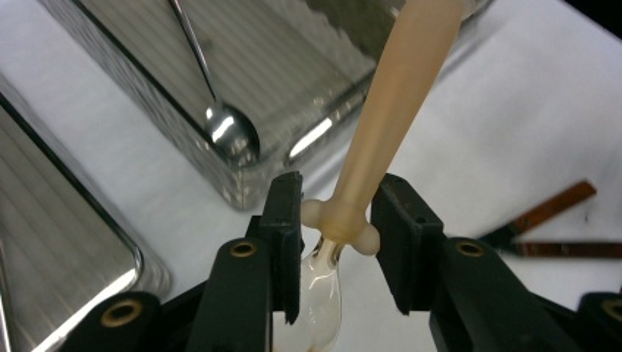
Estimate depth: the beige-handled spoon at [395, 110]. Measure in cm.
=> 7.8
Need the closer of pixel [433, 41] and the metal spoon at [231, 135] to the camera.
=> pixel [433, 41]
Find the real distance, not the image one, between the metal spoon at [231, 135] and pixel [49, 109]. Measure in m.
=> 0.124
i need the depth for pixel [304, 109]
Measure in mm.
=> 257
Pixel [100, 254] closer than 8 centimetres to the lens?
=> no
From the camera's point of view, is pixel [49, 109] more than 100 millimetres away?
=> yes
